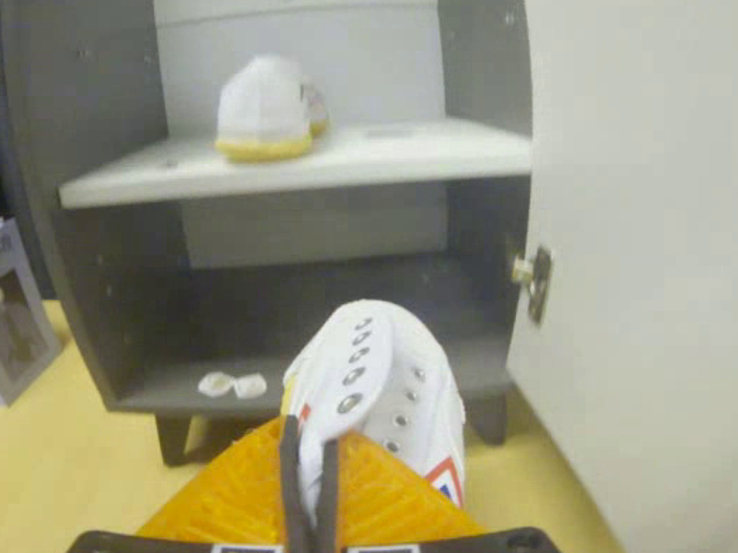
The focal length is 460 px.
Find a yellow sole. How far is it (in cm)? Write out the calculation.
Position in the image: (266, 150)
Endpoints: (221, 151), (309, 148)
Size in the image = √((309 - 221)² + (151 - 148)²) = 88 px
True size ≈ 5.2 cm
Depth = focal length · true size / size in the image = 460 · 5.2 / 88 = 27.2 cm
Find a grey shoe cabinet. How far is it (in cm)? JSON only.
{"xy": [77, 65], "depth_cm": 30.6}
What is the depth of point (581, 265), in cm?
23.9
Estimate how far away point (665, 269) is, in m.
0.166
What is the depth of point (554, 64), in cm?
22.7
